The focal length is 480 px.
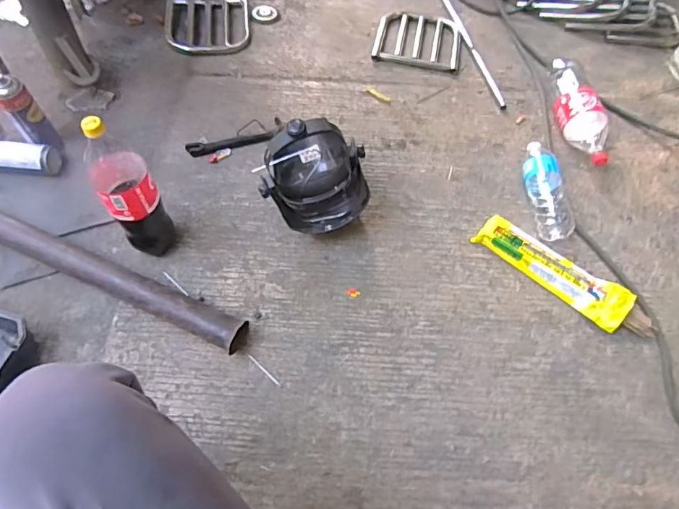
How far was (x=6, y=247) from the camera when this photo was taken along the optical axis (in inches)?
38.88

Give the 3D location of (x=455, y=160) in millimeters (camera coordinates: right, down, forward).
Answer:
(276, -225, 1144)

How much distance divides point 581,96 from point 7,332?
142.7 cm

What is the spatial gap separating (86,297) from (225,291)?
26.6 cm

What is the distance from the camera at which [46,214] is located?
1.08 m

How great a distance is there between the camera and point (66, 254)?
0.97m

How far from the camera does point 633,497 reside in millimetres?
806

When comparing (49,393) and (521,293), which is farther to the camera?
(521,293)

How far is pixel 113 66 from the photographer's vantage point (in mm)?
1294

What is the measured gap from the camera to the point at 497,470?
0.83m

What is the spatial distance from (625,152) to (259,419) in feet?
3.56

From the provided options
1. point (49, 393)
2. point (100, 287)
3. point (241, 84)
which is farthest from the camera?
point (241, 84)

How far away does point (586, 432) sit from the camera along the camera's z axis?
0.86 meters

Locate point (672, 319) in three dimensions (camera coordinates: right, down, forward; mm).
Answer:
(675, 132, 980)

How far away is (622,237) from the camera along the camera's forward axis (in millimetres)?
1084

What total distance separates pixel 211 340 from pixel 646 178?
1095mm

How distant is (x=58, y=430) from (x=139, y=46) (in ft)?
4.09

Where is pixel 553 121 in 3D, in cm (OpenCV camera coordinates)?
(54.9, -34.1, 122.9)

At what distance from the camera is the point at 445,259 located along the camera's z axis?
1.03m

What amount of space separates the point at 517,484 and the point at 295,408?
394mm

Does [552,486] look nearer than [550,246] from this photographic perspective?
Yes

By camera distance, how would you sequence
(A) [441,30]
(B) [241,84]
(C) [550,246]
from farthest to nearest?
(A) [441,30] → (B) [241,84] → (C) [550,246]

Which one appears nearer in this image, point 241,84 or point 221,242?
point 221,242
